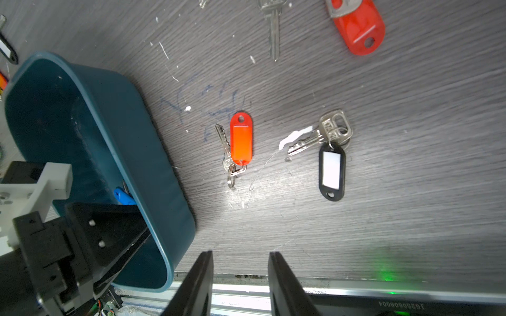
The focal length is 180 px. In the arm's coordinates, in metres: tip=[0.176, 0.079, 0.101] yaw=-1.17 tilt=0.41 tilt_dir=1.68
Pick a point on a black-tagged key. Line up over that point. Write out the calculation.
Black-tagged key: pixel (332, 157)
Spot straight below the gripper: (283, 181)
Error right in the picture ≈ 0.040 m
Error up in the picture ≈ 0.032 m
Picture right, in the arm's axes = (cos(yaw), sin(yaw)) = (cos(-1.17), sin(-1.17)) = (0.390, -0.921)
Picture up, in the arm's axes = (-sin(yaw), cos(yaw)) = (0.921, 0.390)
Move = error right × picture right + error up × picture up = 0.040 × (0.390, -0.921) + 0.032 × (0.921, 0.390) = (0.045, -0.024) m
New position = tip + move = (0.176, 0.079) + (0.045, -0.024) = (0.221, 0.055) m
Length of the move = √(0.045² + (-0.024)²) = 0.051 m
Lined up already (within 0.02 m)? 0.051 ≥ 0.02, so no
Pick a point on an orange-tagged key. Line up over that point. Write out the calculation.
Orange-tagged key: pixel (241, 123)
Spot straight below the gripper: (283, 181)
Error right in the picture ≈ -0.043 m
Error up in the picture ≈ 0.052 m
Picture right, in the arm's axes = (cos(yaw), sin(yaw)) = (cos(-1.17), sin(-1.17)) = (0.390, -0.921)
Picture up, in the arm's axes = (-sin(yaw), cos(yaw)) = (0.921, 0.390)
Move = error right × picture right + error up × picture up = -0.043 × (0.390, -0.921) + 0.052 × (0.921, 0.390) = (0.031, 0.060) m
New position = tip + move = (0.176, 0.079) + (0.031, 0.060) = (0.207, 0.139) m
Length of the move = √(0.031² + 0.060²) = 0.068 m
Lined up already (within 0.02 m)? 0.068 ≥ 0.02, so no
